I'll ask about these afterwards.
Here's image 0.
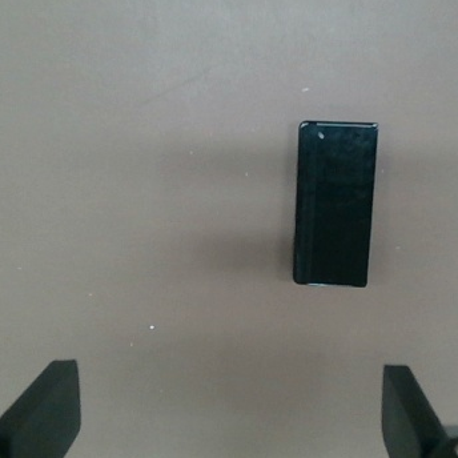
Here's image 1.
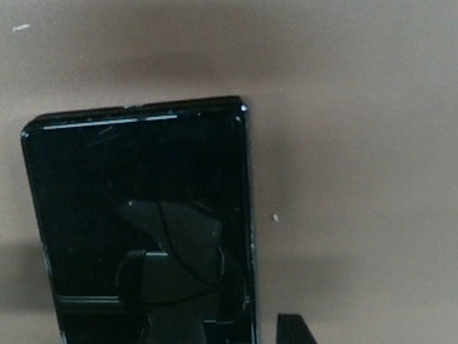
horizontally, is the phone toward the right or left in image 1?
Left
